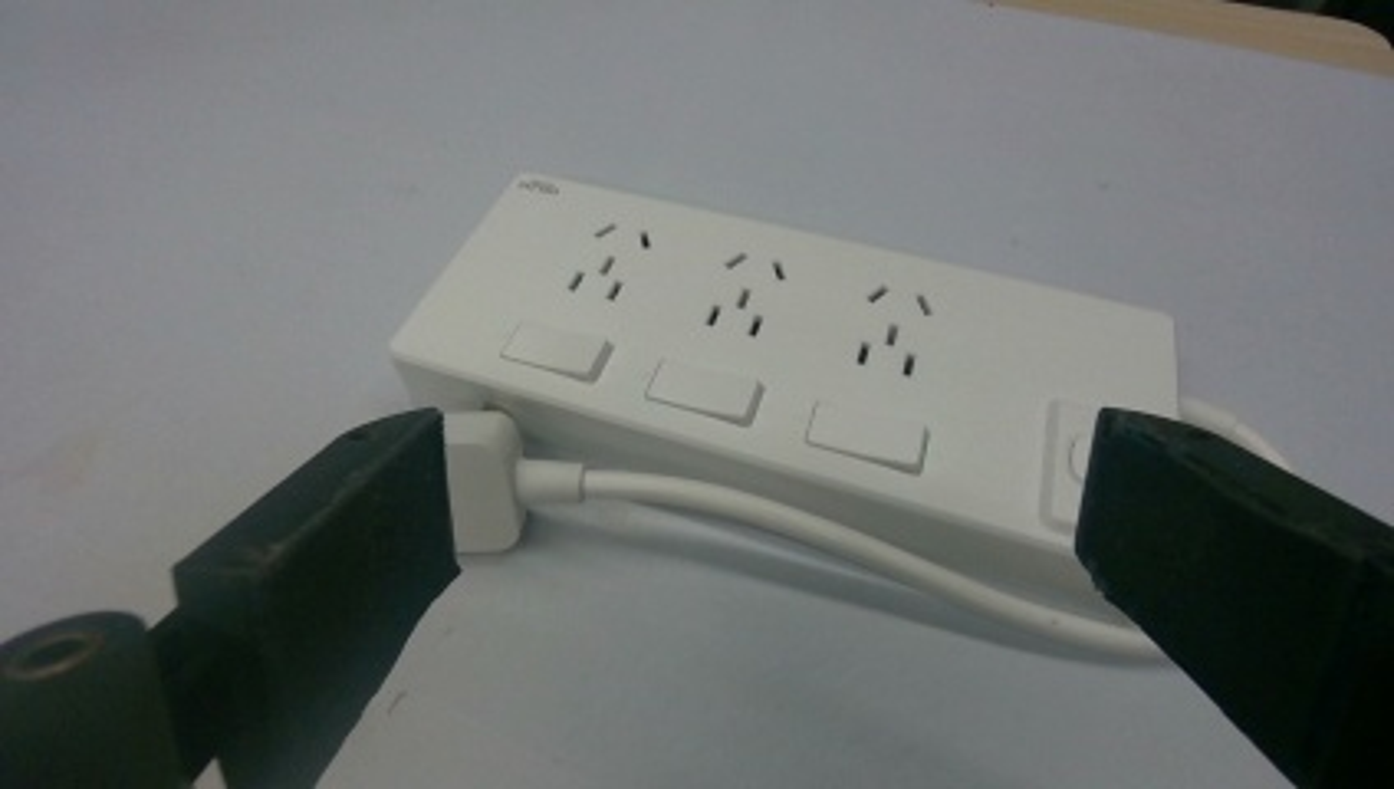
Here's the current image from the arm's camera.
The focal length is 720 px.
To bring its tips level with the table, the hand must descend 8.5 centimeters.
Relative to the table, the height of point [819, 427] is 2.5 centimeters.
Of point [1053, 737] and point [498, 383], point [498, 383] is higher.
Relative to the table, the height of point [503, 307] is 2.4 centimeters.
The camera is 18.1 centimeters above the table.
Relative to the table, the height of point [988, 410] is 2.4 centimeters.
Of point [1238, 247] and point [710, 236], point [1238, 247] is lower.
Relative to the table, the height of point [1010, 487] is 2.4 centimeters.
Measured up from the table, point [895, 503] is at 2.3 centimeters.
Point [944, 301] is 2.4 centimeters above the table.
